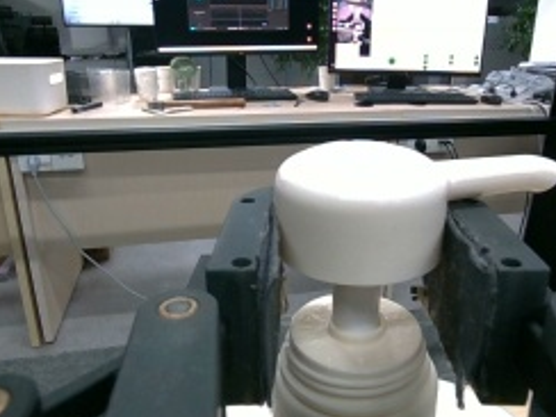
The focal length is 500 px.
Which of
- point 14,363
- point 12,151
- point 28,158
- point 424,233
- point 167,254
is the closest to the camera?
point 424,233

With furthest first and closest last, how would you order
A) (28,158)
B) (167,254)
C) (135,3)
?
(135,3), (167,254), (28,158)

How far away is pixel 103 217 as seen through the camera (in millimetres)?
1529

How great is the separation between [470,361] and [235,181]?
1.506 m

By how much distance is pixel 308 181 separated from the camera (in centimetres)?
8.7

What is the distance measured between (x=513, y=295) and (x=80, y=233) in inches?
62.66

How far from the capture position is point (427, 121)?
1122 millimetres

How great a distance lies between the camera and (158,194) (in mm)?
1536

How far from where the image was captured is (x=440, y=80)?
71.74 inches

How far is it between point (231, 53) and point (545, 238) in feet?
3.929

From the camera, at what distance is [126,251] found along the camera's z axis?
222.0 cm

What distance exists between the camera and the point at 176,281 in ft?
6.541

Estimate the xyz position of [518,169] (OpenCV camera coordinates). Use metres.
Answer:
(0.047, -0.008, 0.092)

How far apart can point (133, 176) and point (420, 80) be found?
1081 mm

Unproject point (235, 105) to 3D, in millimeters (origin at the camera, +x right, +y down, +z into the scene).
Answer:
(-130, -324, 1565)

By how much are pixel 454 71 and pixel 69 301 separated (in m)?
1.640

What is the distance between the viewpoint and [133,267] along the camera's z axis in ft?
6.869

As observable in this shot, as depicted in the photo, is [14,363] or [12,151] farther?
[14,363]

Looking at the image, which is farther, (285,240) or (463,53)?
(463,53)

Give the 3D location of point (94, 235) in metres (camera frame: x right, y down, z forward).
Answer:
(-0.553, 0.081, 1.546)

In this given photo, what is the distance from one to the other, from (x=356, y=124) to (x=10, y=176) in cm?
96.7

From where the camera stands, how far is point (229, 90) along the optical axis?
178.9 centimetres

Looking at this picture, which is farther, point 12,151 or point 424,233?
point 12,151
